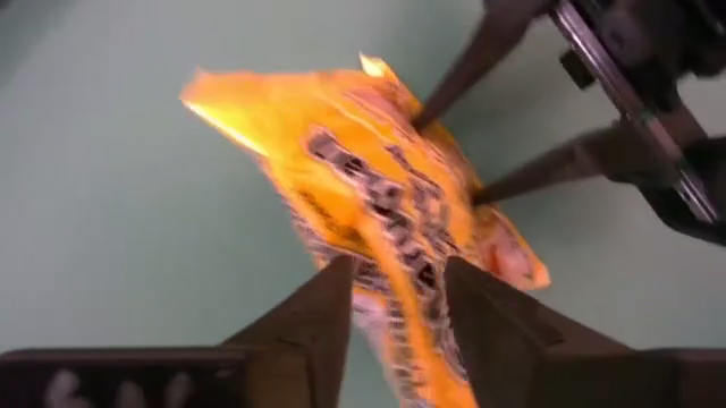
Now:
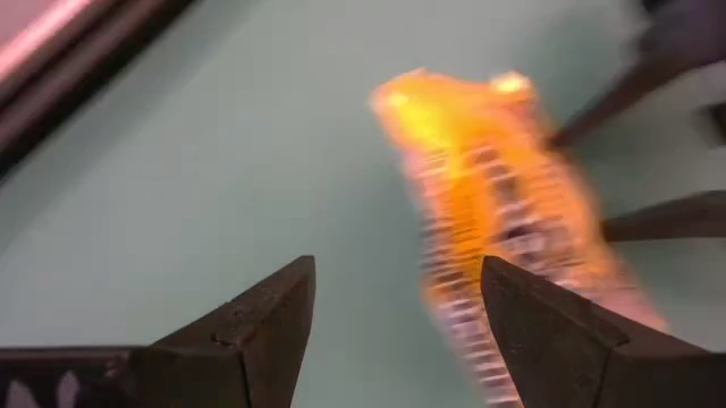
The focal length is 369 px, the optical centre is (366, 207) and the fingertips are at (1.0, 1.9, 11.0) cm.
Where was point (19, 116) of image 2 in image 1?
out of view
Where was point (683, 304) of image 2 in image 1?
[566, 250]
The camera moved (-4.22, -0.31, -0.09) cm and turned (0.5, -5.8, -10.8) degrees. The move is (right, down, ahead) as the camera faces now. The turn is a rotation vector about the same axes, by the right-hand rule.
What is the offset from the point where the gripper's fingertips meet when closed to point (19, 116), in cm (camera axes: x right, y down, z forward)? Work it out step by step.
In image 1: out of view, so can't triangulate
Estimated depth ≈ 13.4 cm
Right of the camera = (x − centre x) × depth ÷ focal length = (19 − 366) × 13.4 ÷ 369 = -12.6 cm
Down from the camera = (y − centre y) × depth ÷ focal length = (116 − 207) × 13.4 ÷ 369 = -3.3 cm
From the fingertips = (right, down, depth) − fingertips = (-12.6, -3.3, 13.4) − (1.0, 1.9, 11.0) = (-13.6, -5.2, 2.4) cm
If I closed now, would that point be between the fingertips? no
